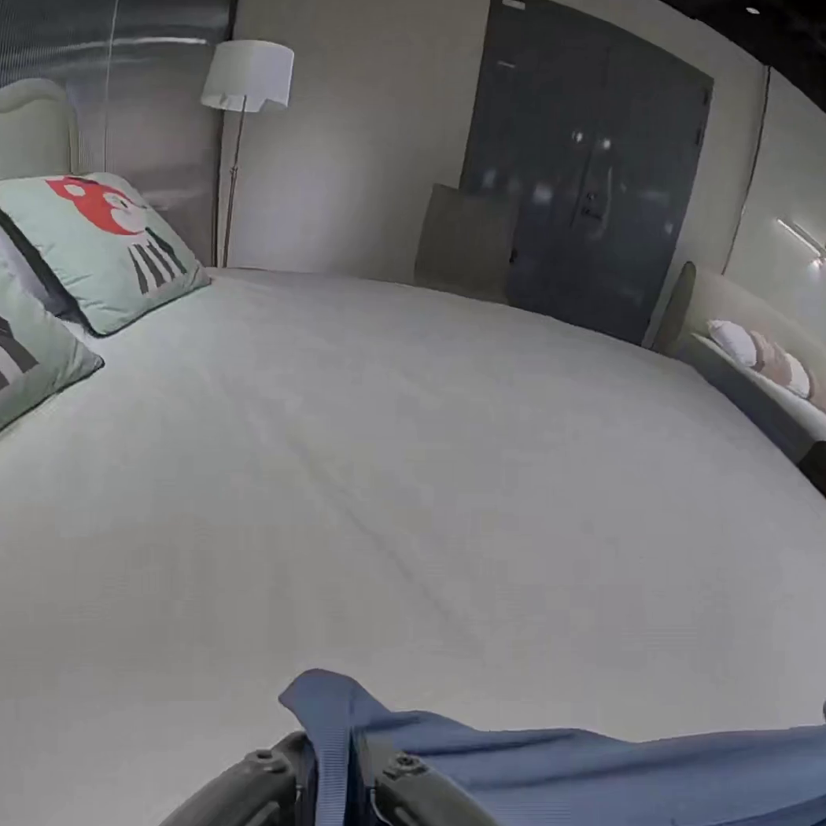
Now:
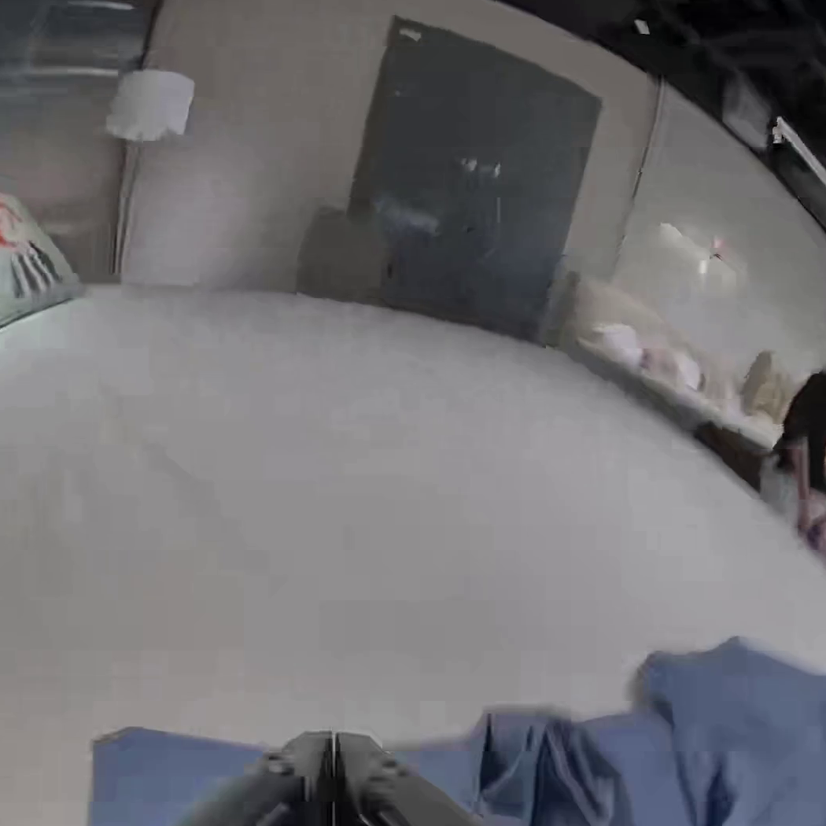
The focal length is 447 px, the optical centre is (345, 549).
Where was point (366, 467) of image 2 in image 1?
[581, 575]
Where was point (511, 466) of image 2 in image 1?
[692, 565]
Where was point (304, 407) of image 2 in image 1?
[505, 480]
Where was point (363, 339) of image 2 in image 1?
[521, 364]
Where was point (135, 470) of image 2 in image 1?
[367, 574]
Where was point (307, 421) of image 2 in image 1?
[513, 503]
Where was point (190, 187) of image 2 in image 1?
[294, 157]
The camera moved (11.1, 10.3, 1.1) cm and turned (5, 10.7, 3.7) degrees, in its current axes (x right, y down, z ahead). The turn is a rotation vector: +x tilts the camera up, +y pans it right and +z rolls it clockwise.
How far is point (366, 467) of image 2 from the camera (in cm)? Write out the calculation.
In image 1: (581, 575)
Lens distortion: too large to triangulate
Depth by eye ≈ 34.1 cm
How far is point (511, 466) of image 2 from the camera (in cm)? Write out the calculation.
In image 1: (692, 565)
Lens distortion: too large to triangulate
Depth by eye ≈ 38.5 cm
